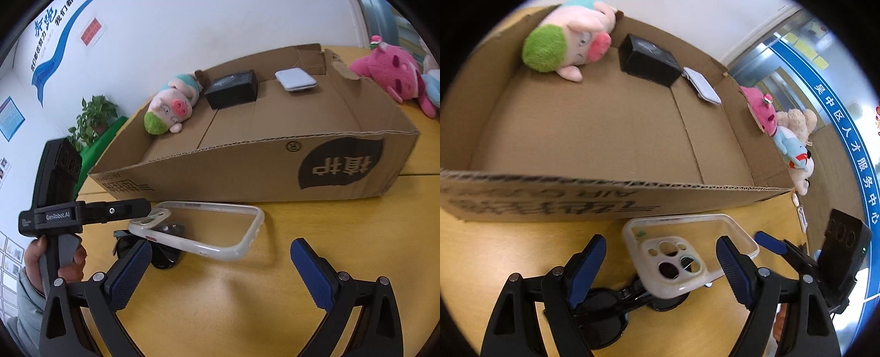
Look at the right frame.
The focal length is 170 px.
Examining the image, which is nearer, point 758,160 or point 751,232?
point 751,232

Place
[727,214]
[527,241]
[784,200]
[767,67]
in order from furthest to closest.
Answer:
[767,67]
[784,200]
[727,214]
[527,241]

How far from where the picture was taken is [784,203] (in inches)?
16.20

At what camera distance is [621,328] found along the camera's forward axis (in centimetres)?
9.8

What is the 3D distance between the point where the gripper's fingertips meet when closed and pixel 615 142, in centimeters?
9.7

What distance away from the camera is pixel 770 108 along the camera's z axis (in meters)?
0.36

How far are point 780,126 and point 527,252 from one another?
0.69m

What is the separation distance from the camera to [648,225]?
0.493 ft

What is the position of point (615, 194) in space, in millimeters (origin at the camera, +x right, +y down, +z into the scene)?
(-18, 2, 66)

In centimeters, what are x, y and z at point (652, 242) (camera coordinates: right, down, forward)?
(-0.6, 3.9, 11.9)

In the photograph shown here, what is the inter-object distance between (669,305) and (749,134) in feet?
1.12

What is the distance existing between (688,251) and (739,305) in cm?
15.6

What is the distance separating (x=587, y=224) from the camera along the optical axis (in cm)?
12.4

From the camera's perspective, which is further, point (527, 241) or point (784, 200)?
point (784, 200)

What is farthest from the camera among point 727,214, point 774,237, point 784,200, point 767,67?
point 767,67

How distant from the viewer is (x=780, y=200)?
15.49 inches

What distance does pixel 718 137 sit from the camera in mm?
282

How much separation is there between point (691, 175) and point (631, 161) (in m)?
0.08

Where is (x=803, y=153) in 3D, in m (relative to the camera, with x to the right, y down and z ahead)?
(0.464, -0.120, 0.391)

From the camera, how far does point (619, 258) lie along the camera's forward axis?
0.13m

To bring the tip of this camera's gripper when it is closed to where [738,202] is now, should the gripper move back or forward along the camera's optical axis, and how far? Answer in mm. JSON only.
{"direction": "forward", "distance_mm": 48}

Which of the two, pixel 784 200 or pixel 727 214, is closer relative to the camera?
pixel 727 214

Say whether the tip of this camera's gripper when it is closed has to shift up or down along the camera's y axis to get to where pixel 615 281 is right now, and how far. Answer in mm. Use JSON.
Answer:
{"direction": "down", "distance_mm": 39}

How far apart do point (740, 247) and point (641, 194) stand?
0.528ft

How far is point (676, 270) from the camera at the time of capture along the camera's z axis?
104 mm

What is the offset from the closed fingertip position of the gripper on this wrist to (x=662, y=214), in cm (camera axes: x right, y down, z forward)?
(0.2, -1.2, 2.0)

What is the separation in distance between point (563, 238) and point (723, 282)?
182 mm
